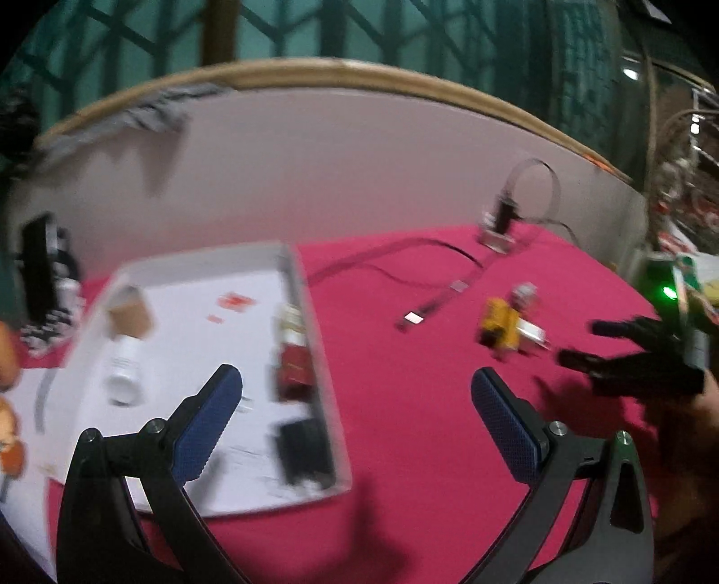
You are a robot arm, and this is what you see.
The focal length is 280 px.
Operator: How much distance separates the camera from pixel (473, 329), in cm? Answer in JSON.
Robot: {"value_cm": 29.8}
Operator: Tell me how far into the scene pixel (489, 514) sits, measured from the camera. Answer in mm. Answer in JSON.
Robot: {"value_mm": 136}
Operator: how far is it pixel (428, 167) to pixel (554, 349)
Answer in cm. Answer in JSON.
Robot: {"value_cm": 36.4}
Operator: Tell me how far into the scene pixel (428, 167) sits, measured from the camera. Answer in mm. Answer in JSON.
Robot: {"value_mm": 452}
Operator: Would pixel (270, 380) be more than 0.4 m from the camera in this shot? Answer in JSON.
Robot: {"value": false}
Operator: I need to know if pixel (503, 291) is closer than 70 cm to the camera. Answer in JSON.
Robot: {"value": true}
